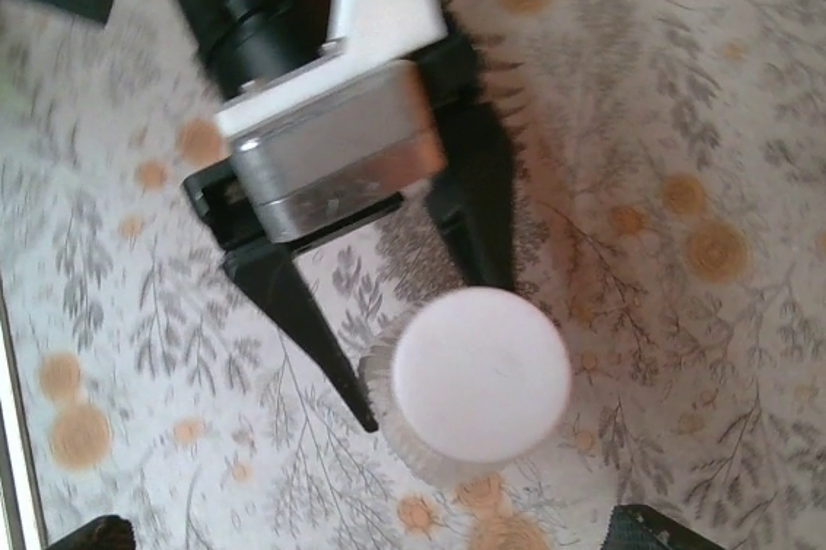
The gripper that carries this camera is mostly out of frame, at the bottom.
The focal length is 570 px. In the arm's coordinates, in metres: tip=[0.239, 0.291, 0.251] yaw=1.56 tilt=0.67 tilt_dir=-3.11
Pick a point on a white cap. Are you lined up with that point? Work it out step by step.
White cap: pixel (480, 366)
Where the gripper would land if lowered vertically: (382, 482)
Offset right in the picture: about 0.023 m
Offset up in the picture: about 0.032 m
Picture right, in the arm's axes = (cos(yaw), sin(yaw)) = (cos(1.56), sin(1.56)) = (0.011, 1.000)
Picture up, in the arm's axes = (-sin(yaw), cos(yaw)) = (-1.000, 0.011)
Move = offset right * picture right + offset up * picture up = 0.023 * (0.011, 1.000) + 0.032 * (-1.000, 0.011) = (-0.032, 0.023) m
Target = tip + move = (0.239, 0.291) + (-0.032, 0.023) = (0.207, 0.314) m
Length of the move = sqrt((-0.032)^2 + 0.023^2) = 0.039 m
Lined up (within 0.02 m)? 0.039 >= 0.02, so no
